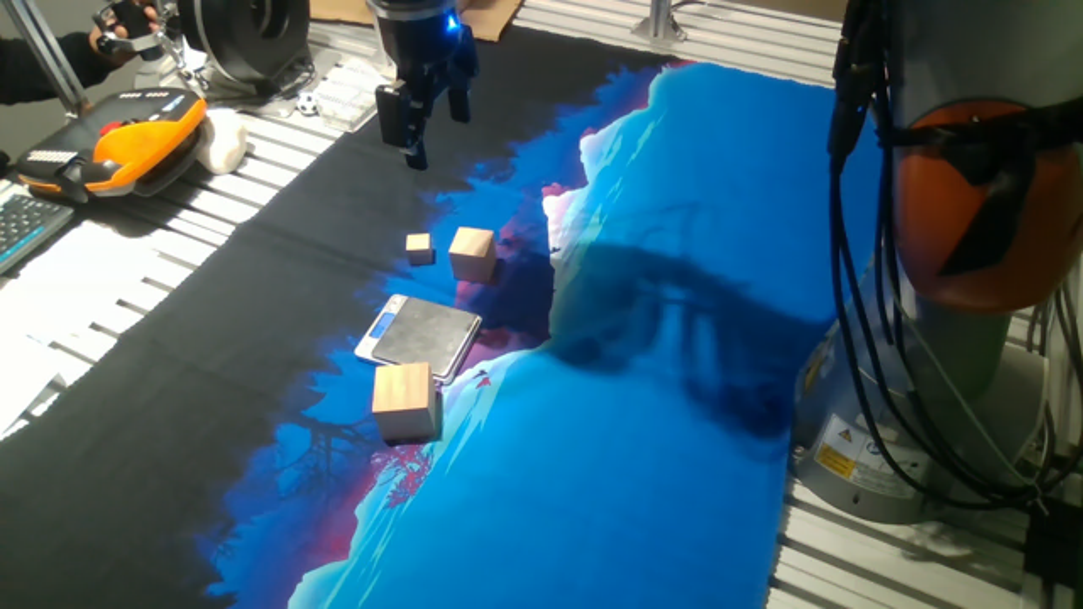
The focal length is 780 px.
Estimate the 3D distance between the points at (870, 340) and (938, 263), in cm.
18.3
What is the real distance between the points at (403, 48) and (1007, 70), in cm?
48.8
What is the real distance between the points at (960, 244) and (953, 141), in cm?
6.5
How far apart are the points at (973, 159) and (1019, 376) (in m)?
0.280
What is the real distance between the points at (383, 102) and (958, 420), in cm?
58.4
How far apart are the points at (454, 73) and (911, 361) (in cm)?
50.5
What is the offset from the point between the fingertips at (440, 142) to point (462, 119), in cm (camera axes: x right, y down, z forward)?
2.1, -3.1, 2.2
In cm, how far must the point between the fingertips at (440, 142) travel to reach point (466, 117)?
4.4
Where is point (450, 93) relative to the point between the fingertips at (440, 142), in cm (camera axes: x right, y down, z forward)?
1.1, -5.4, 0.3
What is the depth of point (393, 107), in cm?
72.8
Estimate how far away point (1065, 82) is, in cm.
44.1
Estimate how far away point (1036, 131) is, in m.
0.452
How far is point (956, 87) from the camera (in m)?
0.464
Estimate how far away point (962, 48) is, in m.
0.456
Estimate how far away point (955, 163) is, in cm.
47.7
